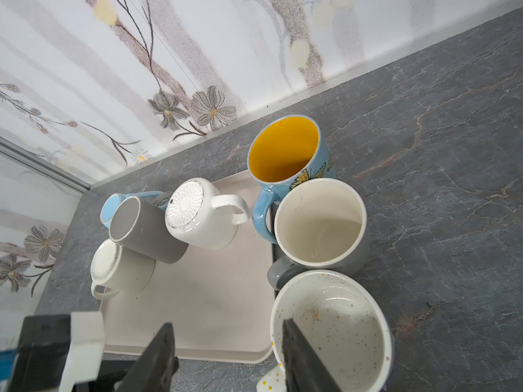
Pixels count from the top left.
Taking error as where the robot ended minus where it should be, in image x increasing rightward: if it should be at the blue handle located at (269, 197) but ended at the white mug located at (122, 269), is the error positive or negative? Answer: negative
Which horizontal direction in the camera image points from the blue handle toward the white mug: right or left? Answer: left
If someone wrongly assumed the white mug and the blue handle were equally far from the camera, would they overestimate or underestimate how big the blue handle is compared with the white mug? Answer: overestimate
Does the white mug fall short of being as far from the camera as the blue handle? Answer: no
